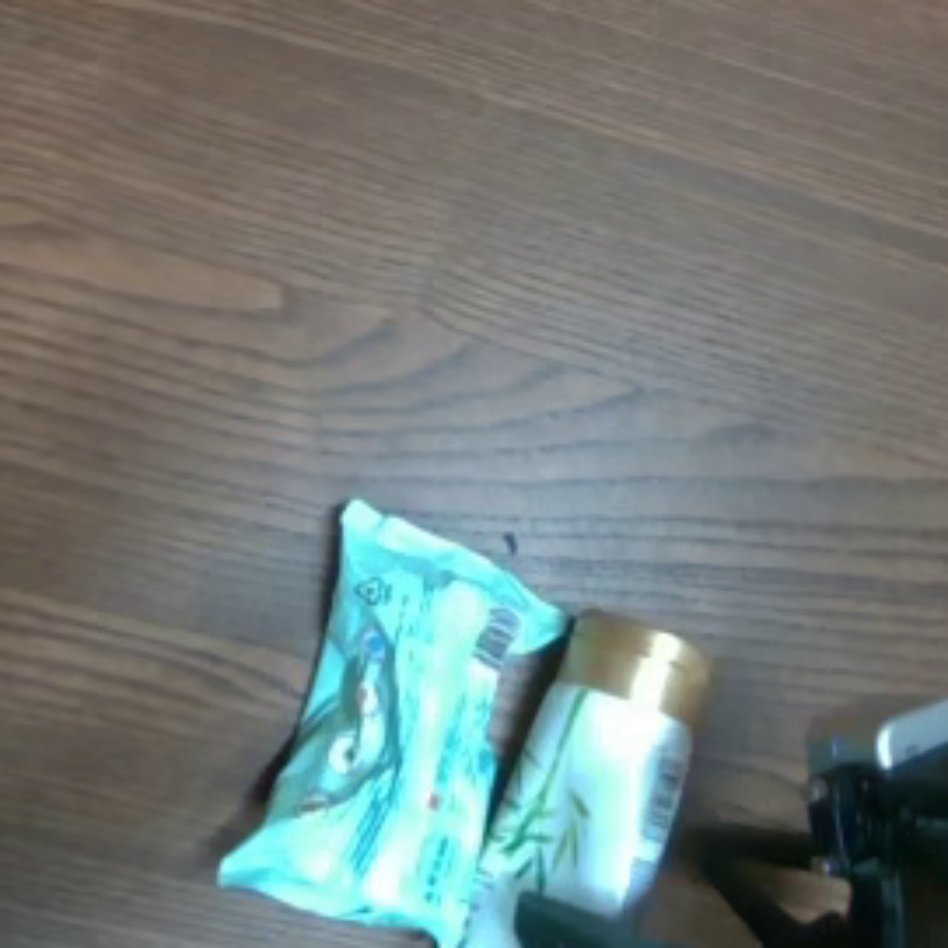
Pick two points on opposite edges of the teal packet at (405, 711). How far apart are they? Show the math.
Actual size ≈ 12.3 cm
Opposite edges: (335, 916), (462, 549)
Size in the image = √((462 - 335)² + (916 - 549)²) = 388 px
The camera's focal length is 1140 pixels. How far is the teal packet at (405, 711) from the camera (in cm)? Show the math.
Depth = focal length · actual size / size in the image = 1140 · 12.3 / 388 = 36.1 cm
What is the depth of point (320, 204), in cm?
39.7
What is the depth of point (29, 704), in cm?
36.5
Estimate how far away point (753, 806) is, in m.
0.407
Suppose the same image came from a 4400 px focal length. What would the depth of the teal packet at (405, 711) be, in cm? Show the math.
Depth = focal length · actual size / size in the image = 4400 · 12.3 / 388 = 139.5 cm
